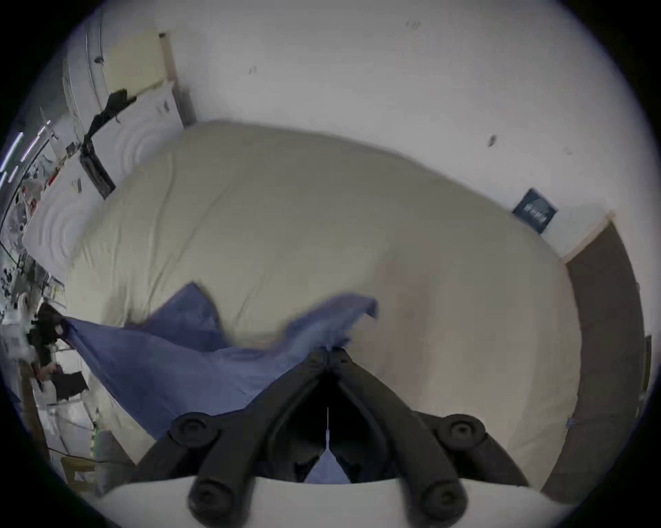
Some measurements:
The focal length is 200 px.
Work out how much farther the spot at pixel (217, 195) lies from the camera than the spot at pixel (178, 353) does. A rough figure will do. It's 203 mm deeper.
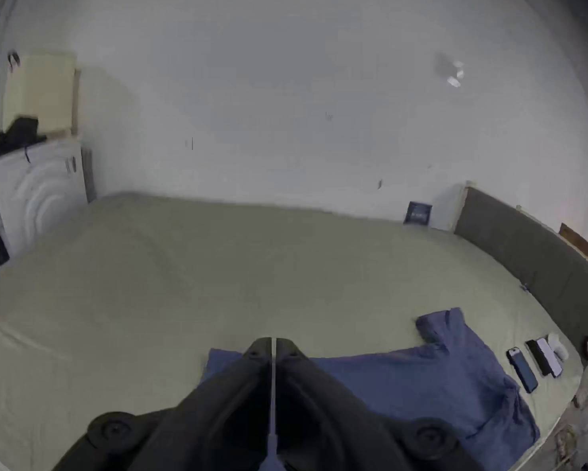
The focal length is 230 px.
Work out how much farther the spot at pixel (342, 173) lies from the camera than the spot at pixel (420, 285) does. A rough figure will do. It's 479 mm deeper.
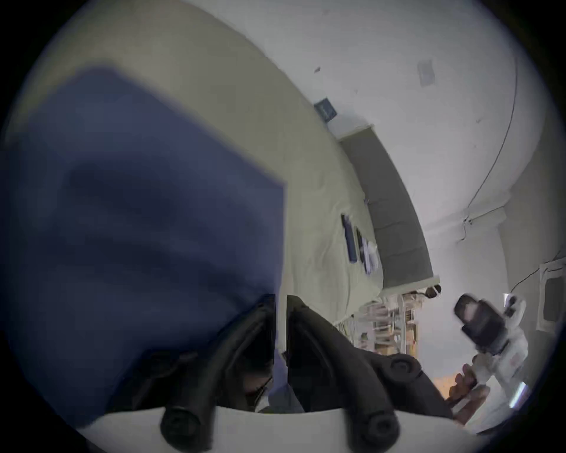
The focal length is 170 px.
Work out how much farther the spot at pixel (408, 195) lies from the camera than the spot at pixel (346, 191) does. A rough figure will do. It's 195 mm deeper.
